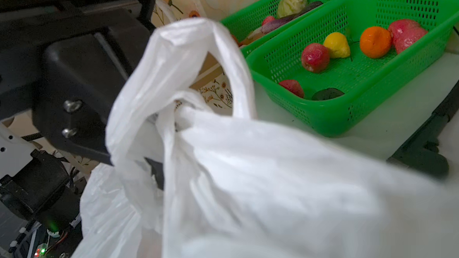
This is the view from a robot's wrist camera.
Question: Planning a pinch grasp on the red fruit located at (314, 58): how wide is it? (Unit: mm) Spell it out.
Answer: Fifty-nine millimetres

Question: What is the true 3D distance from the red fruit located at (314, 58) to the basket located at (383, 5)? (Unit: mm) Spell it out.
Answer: Two hundred six millimetres

